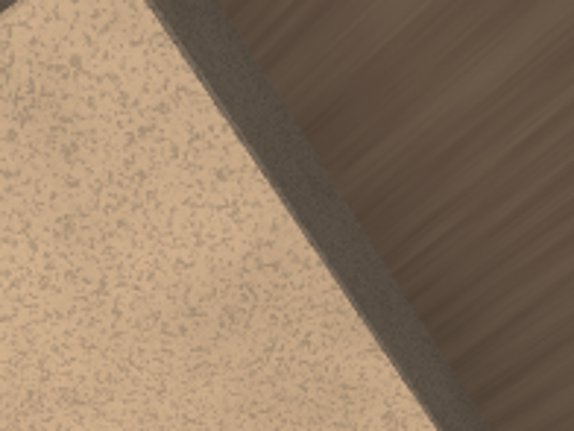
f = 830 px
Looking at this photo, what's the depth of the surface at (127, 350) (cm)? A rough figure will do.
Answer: Close to 14 cm.
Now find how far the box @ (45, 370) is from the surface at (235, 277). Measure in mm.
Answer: ~39 mm
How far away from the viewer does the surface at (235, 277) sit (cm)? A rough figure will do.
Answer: Roughly 14 cm.
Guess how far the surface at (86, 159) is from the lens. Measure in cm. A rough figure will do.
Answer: I'd estimate 13 cm.
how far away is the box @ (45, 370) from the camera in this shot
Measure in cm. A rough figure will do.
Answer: Roughly 14 cm from the viewpoint.
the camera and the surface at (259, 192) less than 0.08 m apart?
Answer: No.
